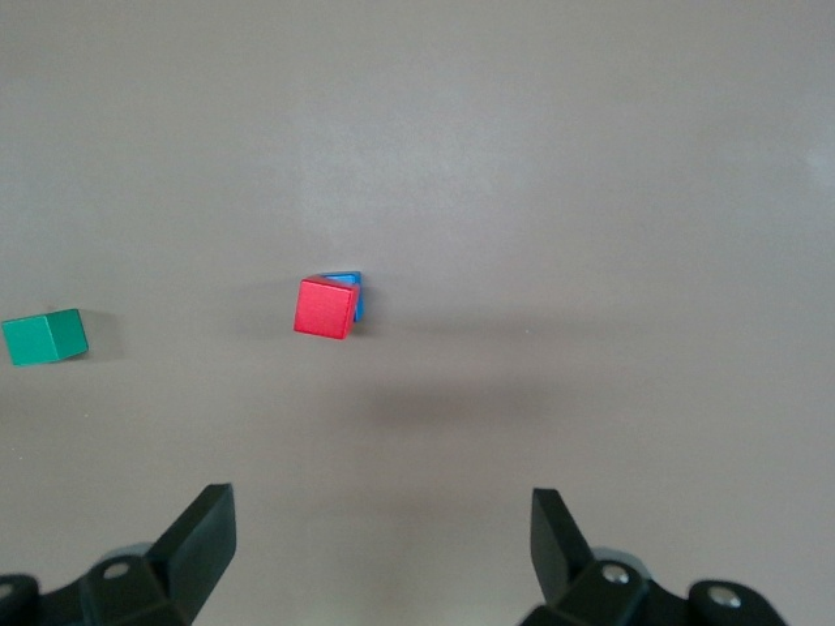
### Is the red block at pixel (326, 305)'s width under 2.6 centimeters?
no

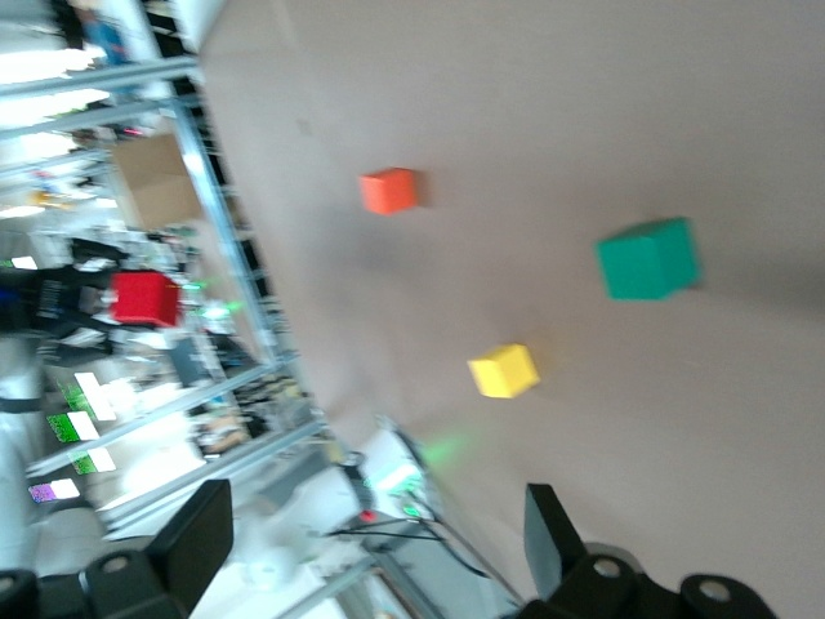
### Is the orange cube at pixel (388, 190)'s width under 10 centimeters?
yes

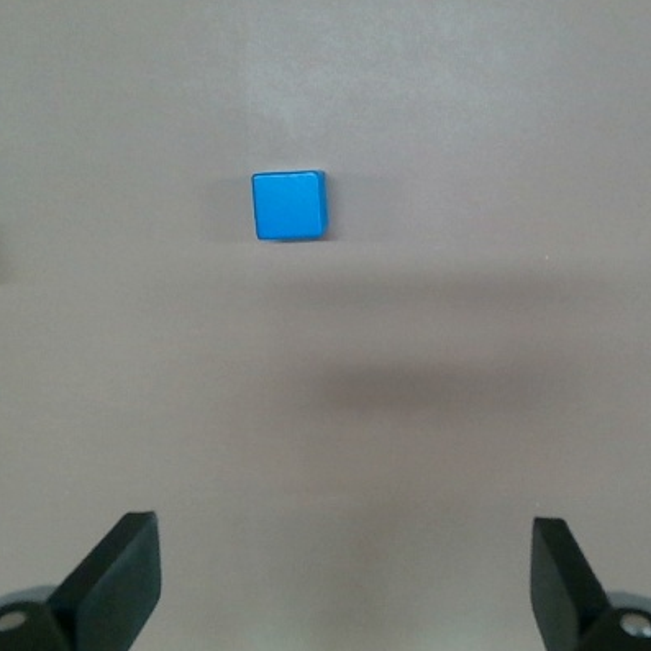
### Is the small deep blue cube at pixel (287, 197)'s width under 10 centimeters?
yes

